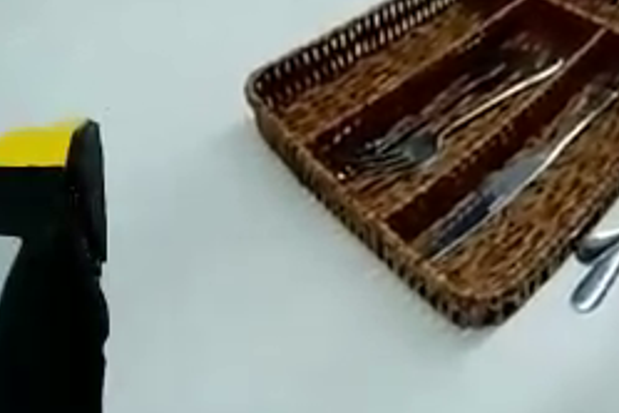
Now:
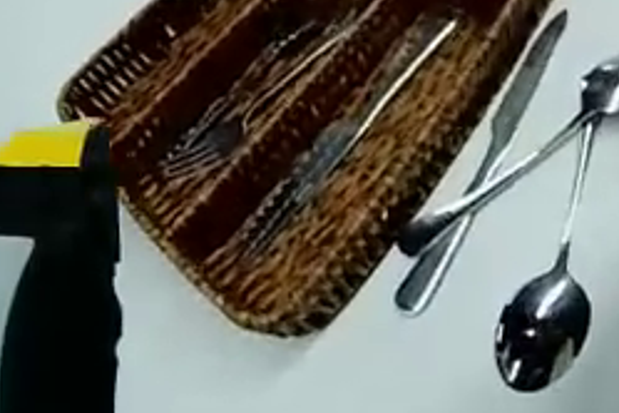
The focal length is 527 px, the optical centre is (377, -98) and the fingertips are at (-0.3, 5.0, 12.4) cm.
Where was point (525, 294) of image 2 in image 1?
out of view
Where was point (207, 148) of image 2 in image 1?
[398, 156]
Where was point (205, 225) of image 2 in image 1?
[403, 219]
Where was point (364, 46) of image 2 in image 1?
[554, 92]
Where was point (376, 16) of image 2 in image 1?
[570, 70]
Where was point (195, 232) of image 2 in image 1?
[397, 224]
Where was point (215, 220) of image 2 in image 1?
[411, 216]
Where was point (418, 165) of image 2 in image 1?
[595, 193]
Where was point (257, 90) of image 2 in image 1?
[448, 115]
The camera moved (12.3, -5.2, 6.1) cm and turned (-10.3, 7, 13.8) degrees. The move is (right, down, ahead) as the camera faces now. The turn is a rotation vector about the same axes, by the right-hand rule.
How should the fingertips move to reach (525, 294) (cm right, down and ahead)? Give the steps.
Match in image 1: out of view, so can't triangulate
Estimated depth ≈ 20.2 cm
Right of the camera ≈ 7.4 cm
Down from the camera ≈ 19.6 cm
From the fingertips = (right, down, depth) − fingertips = (7.4, 19.6, 20.2) − (-0.3, 5.0, 12.4) = (7.7, 14.6, 7.8) cm
Between the fingers? no
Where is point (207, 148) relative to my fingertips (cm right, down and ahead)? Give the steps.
Match in image 1: (398, 156)
Lens distortion: too large to triangulate
Estimated depth ≈ 32.1 cm
Right of the camera ≈ -11.7 cm
Down from the camera ≈ 16.9 cm
From the fingertips = (right, down, depth) − fingertips = (-11.7, 16.9, 32.1) − (-0.3, 5.0, 12.4) = (-11.4, 11.9, 19.7) cm
Between the fingers? no
